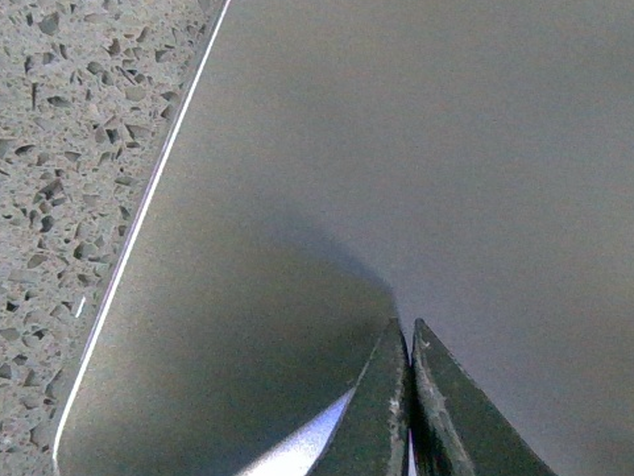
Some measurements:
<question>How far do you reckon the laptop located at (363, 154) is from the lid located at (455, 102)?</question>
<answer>1.0 inches.</answer>
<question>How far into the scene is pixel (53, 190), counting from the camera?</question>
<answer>3.3 inches.</answer>
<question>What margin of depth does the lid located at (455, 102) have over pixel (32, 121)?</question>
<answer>1.0 inches.</answer>
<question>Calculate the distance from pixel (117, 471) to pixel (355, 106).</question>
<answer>2.8 inches.</answer>
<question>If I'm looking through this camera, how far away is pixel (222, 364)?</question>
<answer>3.5 inches.</answer>
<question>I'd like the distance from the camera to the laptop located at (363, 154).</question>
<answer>3.8 inches.</answer>
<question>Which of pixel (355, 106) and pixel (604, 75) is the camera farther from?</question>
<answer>Pixel (604, 75).</answer>
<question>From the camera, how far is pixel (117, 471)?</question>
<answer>3.3 inches.</answer>
